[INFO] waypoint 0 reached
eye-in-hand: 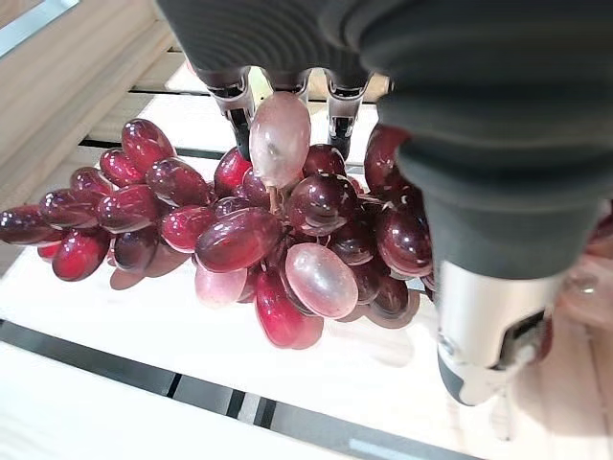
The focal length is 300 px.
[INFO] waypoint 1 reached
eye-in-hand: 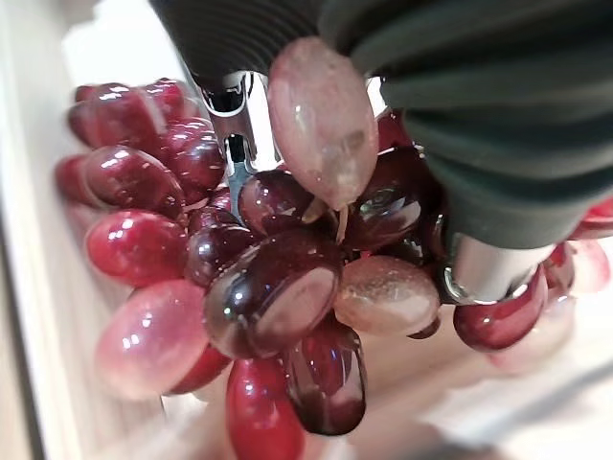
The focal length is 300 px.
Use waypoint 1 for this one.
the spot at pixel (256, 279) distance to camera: 6.8 cm
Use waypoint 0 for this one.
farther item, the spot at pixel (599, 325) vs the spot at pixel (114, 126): the spot at pixel (114, 126)
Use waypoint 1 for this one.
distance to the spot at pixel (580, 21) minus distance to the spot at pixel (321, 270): -4.0 cm
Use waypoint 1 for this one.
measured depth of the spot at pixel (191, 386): 9.2 cm
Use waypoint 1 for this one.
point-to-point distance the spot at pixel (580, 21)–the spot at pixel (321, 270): 5.8 cm
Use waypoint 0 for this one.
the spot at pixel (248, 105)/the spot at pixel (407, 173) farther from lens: the spot at pixel (248, 105)
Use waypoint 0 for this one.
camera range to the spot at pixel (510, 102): 4.4 cm
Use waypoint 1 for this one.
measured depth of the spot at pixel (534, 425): 11.7 cm
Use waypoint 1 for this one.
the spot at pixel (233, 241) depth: 9.3 cm
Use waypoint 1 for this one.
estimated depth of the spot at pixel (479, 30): 3.9 cm
